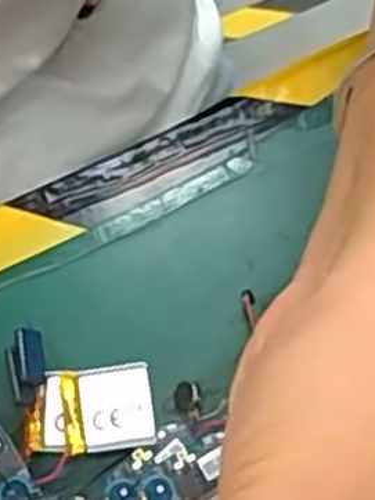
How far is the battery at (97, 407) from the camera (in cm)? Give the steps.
Endpoints: (24, 428), (154, 415)
True span: about 3.4 cm
Span in pixels = sqrt((154 - 24)^2 + (428 - 415)^2) = 131 px
Focal length: about 910 px
Distance from the camera = focal length * true span / span in pixels = 910 * 3.4 / 131 = 23.6 cm
